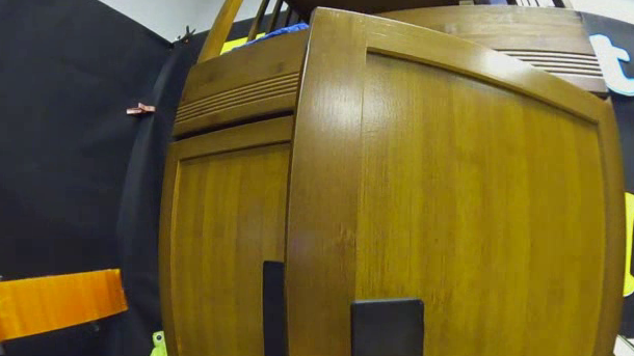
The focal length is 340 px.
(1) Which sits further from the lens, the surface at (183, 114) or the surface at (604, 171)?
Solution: The surface at (183, 114).
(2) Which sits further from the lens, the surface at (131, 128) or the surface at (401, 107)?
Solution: The surface at (131, 128).
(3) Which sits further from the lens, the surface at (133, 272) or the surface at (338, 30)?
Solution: The surface at (133, 272).
